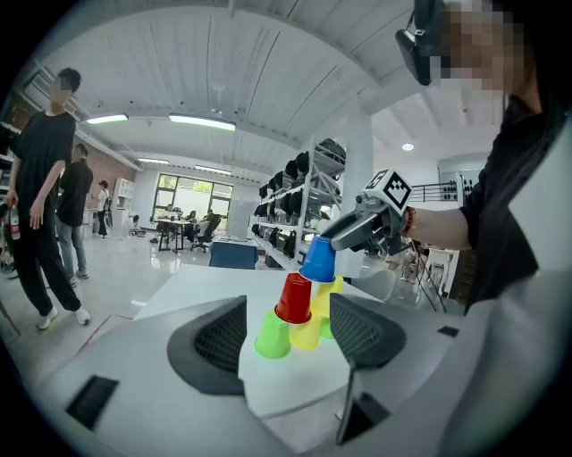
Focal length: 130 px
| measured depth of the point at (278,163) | 390 cm. |
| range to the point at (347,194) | 134 cm. |
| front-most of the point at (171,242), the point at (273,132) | The point at (273,132). |
